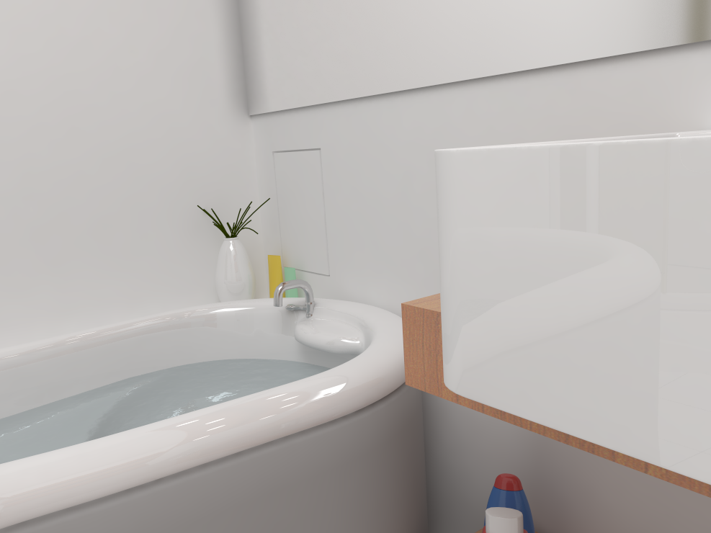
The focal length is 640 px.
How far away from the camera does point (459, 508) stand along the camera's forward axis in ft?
4.67

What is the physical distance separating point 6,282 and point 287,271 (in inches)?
27.2

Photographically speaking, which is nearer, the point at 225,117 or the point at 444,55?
the point at 444,55

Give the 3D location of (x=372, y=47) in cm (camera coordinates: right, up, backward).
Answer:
(4, 48, -139)

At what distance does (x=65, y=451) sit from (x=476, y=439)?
2.71 feet

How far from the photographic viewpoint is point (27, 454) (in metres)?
1.15

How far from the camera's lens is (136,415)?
128 centimetres

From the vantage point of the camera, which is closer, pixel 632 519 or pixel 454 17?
pixel 632 519

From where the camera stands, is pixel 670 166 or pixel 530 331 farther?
pixel 530 331

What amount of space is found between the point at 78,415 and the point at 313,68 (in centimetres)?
96

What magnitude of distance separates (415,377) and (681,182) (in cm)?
58

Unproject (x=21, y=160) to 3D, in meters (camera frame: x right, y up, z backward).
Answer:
(-0.79, 0.25, -1.52)

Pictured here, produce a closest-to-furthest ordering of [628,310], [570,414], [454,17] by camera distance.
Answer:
[628,310], [570,414], [454,17]

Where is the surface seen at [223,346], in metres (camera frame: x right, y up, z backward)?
(-0.33, -0.20, -1.59)

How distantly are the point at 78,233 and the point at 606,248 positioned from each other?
1.47 metres

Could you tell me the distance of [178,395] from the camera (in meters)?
1.37

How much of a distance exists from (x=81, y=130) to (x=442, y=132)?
91cm

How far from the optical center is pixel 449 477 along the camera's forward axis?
1.44 m

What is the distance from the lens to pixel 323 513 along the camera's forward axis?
1018 mm

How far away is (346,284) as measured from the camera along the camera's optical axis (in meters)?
1.63

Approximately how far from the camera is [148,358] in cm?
151

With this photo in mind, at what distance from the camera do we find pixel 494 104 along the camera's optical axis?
1.17 meters

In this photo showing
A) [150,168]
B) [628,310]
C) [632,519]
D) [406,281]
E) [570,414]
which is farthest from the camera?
[150,168]
